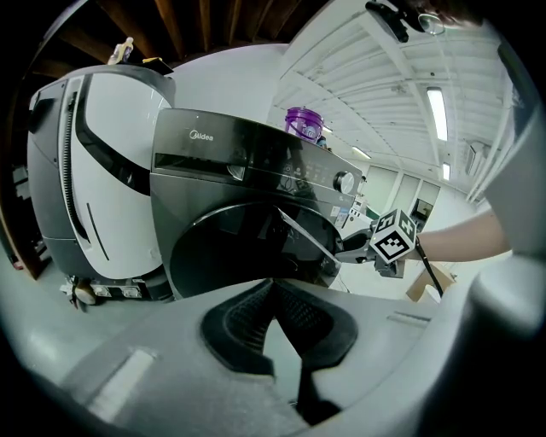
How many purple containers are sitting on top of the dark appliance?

just one

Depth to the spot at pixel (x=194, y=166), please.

I'd say 21.9 centimetres.

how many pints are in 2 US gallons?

There are 16 US pints in 2 US gallons.

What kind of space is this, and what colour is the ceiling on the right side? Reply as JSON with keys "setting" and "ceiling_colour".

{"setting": "large indoor workshop-like space", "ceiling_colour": "white"}

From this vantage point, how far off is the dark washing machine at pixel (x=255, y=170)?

Somewhere near 25.5 centimetres.

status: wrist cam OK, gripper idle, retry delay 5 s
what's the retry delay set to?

5 s

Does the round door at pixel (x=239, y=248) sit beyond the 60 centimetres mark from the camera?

no

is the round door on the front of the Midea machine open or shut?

looks shut

